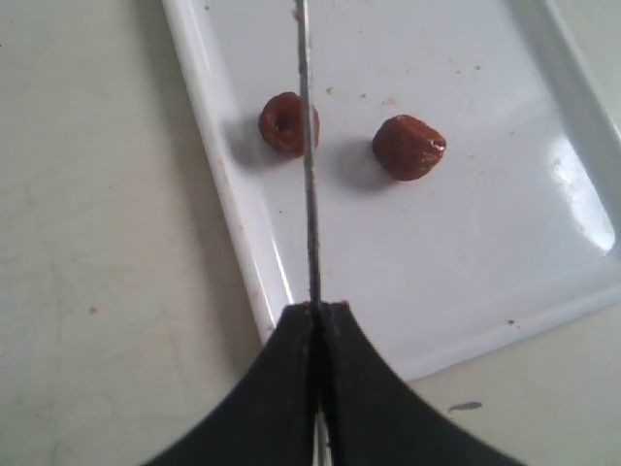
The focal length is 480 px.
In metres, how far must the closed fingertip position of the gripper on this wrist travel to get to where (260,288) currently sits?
0.069

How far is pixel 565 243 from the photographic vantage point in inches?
8.66

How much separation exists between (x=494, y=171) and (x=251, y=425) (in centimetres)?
19.1

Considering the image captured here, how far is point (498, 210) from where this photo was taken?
0.220 meters

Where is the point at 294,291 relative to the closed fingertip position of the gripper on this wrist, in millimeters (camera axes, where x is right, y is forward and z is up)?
(-7, 75, -1)

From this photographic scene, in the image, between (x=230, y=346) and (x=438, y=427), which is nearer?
(x=438, y=427)

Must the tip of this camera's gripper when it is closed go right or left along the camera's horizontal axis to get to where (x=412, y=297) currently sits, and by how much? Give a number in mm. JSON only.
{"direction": "right", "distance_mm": 42}

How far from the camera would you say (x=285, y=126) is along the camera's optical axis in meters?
0.196

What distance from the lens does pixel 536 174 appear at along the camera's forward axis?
22.9cm

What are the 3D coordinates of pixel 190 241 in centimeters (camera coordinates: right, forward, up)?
(-4.8, 19.5, -1.2)

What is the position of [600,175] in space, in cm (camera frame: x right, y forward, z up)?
(14.1, 23.4, 1.8)

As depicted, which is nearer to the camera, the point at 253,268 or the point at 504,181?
the point at 253,268

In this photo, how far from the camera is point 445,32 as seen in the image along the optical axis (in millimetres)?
246

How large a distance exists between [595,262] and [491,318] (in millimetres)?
60

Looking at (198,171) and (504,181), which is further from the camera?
(504,181)

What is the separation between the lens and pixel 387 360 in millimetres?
192

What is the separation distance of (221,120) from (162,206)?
45 millimetres

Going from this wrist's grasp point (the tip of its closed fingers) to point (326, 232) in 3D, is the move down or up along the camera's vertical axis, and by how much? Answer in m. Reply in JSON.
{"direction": "up", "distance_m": 0.023}

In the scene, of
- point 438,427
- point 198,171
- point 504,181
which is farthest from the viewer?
point 504,181

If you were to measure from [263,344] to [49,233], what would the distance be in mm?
94

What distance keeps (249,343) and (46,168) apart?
4.26 inches

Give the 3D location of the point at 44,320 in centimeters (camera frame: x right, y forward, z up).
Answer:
(-9.8, 17.8, -4.0)

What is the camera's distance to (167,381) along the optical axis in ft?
0.585

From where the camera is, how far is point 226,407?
74 millimetres

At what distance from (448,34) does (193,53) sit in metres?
0.129

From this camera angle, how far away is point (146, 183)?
19.9 cm

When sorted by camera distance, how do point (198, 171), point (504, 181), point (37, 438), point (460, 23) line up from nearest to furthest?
point (37, 438) → point (198, 171) → point (504, 181) → point (460, 23)
